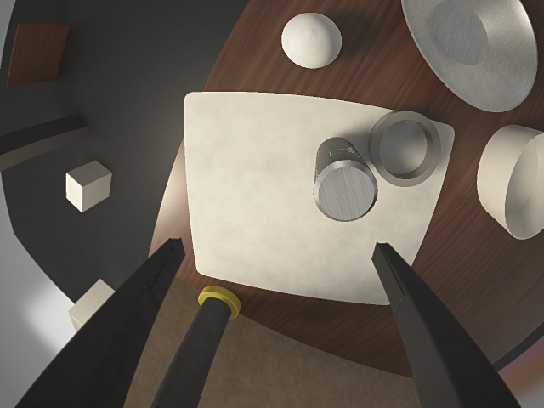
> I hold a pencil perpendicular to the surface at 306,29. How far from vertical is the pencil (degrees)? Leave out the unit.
10
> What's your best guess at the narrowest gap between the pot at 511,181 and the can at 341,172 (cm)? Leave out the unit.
19.9
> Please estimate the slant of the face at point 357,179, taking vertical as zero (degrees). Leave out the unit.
90
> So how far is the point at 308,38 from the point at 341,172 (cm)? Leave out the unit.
13.9
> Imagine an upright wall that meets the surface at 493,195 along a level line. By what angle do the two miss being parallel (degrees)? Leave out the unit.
1
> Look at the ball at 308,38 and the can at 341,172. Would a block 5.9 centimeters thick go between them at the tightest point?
yes
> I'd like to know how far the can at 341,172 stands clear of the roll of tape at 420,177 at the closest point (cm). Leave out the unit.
1.6
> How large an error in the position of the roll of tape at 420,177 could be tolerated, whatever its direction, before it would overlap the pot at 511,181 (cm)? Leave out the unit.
8.9
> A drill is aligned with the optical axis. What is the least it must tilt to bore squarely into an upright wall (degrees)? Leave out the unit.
63
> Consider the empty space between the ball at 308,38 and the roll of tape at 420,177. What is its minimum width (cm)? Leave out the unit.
9.0
